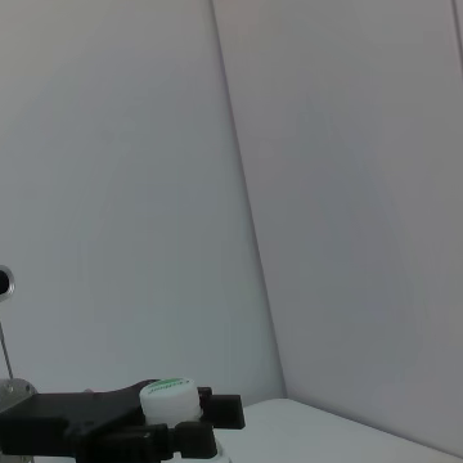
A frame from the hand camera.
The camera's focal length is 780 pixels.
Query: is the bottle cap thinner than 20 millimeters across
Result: no
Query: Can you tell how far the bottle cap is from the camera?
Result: approximately 432 millimeters
